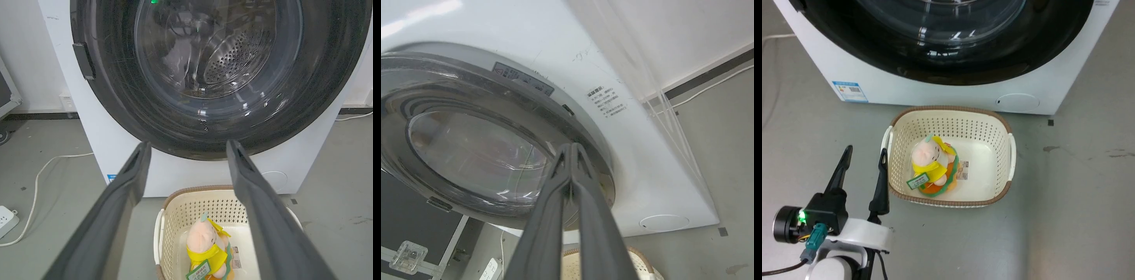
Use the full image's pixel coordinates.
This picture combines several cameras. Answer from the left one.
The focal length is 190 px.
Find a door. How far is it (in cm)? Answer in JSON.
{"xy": [188, 145], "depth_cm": 43.1}
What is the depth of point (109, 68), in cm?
34.5
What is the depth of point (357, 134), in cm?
92.2
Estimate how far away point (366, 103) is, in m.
1.016
